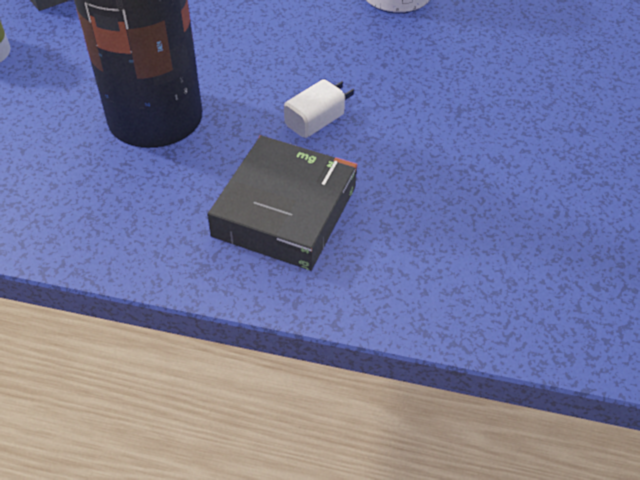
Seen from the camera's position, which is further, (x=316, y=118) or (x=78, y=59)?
(x=78, y=59)

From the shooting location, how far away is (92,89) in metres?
0.625

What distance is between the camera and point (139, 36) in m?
0.505

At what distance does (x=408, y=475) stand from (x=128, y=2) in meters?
0.928

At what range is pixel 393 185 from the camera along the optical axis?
562 mm

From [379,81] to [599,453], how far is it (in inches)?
33.99

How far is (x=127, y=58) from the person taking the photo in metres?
0.517

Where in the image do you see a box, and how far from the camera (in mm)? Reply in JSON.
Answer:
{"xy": [283, 202], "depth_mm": 514}

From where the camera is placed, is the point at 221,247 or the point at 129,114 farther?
the point at 129,114

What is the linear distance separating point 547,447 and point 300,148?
88.6cm

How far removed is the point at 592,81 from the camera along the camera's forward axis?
0.643 meters

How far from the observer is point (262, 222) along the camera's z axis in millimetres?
503

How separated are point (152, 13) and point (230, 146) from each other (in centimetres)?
12.4

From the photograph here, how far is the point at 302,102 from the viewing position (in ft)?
1.907

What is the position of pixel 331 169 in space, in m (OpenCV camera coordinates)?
(0.008, -0.050, 0.535)

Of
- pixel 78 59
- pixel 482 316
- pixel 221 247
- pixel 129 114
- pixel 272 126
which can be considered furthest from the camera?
pixel 78 59

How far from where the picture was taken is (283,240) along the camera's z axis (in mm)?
496

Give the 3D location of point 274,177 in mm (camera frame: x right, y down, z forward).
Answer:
(-32, -44, 529)
